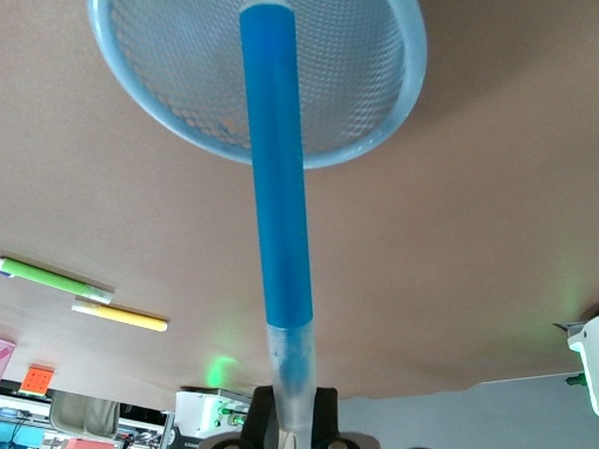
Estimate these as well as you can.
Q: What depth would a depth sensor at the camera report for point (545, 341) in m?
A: About 0.54 m
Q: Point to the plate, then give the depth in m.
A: Not found
